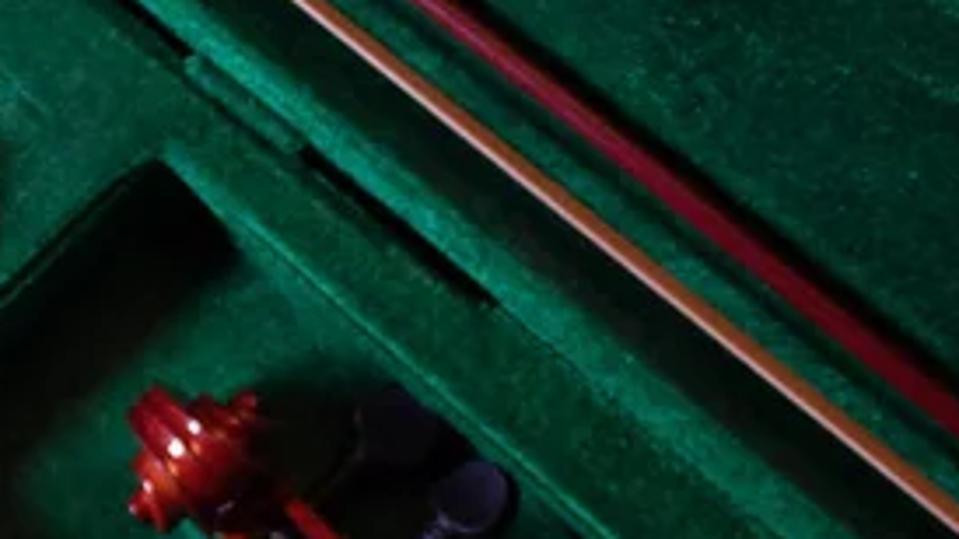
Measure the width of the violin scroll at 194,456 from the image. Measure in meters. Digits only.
0.04
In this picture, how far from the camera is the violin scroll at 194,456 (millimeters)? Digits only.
603
